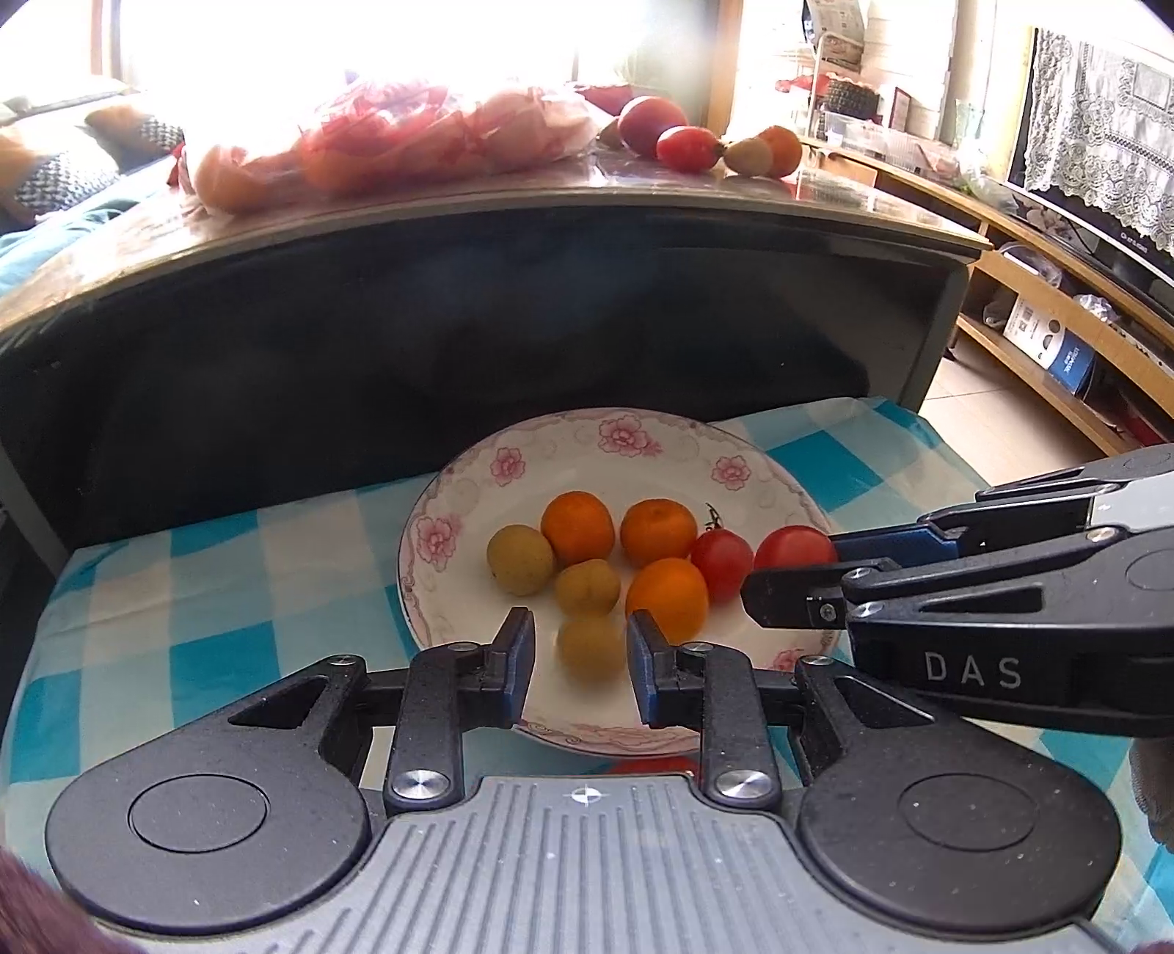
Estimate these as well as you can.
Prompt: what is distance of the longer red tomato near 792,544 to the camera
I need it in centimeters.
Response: 16.7 cm.

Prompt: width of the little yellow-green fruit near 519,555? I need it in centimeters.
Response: 2.7 cm.

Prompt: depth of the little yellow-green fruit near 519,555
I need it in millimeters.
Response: 222 mm.

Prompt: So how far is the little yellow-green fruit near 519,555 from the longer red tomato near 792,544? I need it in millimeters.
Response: 109 mm.

